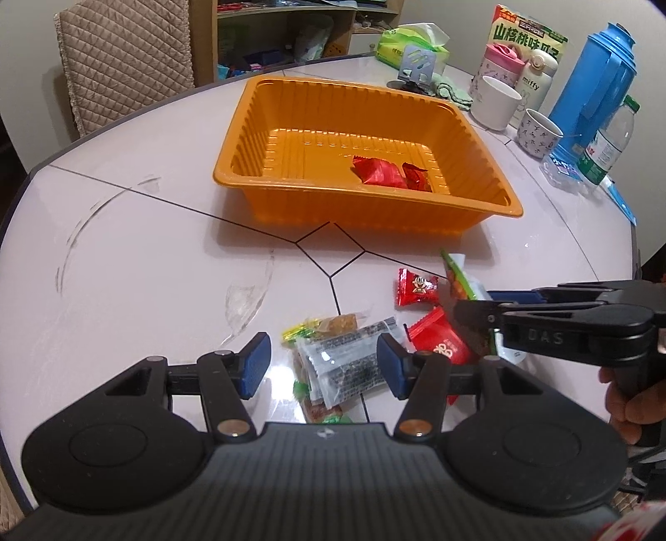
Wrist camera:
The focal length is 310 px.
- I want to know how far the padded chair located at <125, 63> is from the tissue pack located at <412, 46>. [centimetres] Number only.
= 83.1
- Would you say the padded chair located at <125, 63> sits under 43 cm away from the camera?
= nope
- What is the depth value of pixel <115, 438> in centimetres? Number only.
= 4.7
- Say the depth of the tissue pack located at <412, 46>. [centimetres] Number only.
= 44.2
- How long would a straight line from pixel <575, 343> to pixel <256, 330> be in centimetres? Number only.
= 20.6
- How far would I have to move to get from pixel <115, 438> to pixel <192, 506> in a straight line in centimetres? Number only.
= 2.6
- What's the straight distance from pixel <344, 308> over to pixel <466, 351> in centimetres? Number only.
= 10.0
